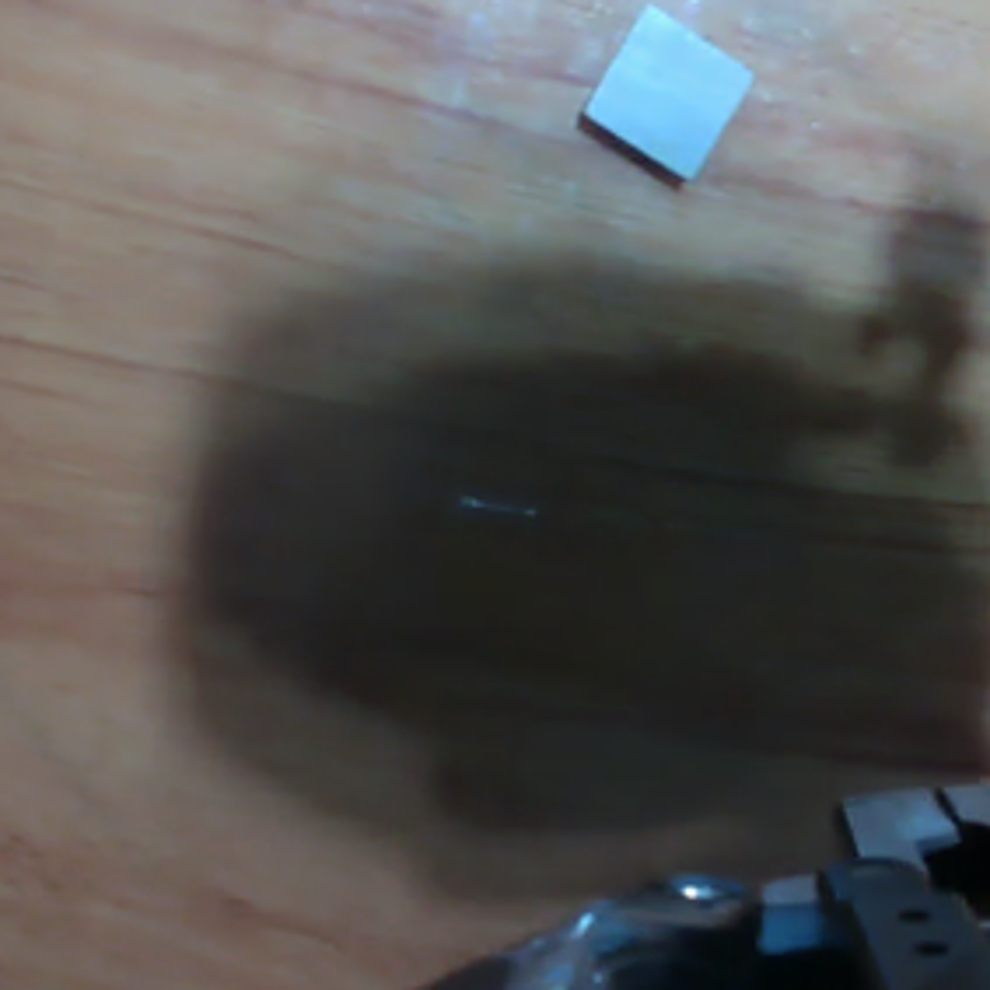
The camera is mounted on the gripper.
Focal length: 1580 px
Query: Jaw opening for the block? Tell me briefly.
Result: About 3.0 cm, judging by the image.
Query: camera to the block distance pls
Tell me briefly.
Result: I'd estimate 36.6 cm.
